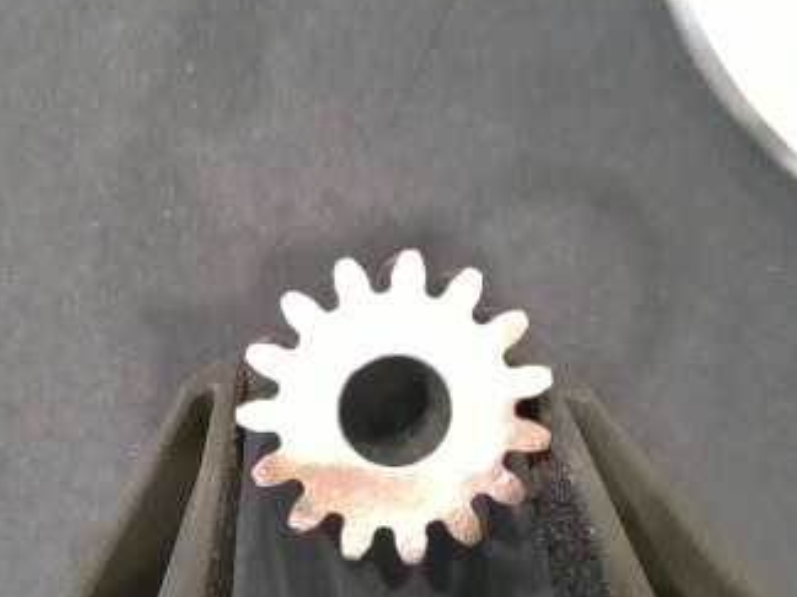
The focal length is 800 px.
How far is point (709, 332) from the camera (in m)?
0.14
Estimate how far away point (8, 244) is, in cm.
13.5
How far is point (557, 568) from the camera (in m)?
0.11
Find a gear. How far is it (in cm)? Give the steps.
Location: (372, 470)
Endpoints: (237, 407), (515, 407)
Apparent span = 515 − 237 = 278 px
Actual span ≈ 3.9 cm
Distance = focal length × actual span ÷ apparent span = 800 × 3.9 ÷ 278 = 11.2 cm
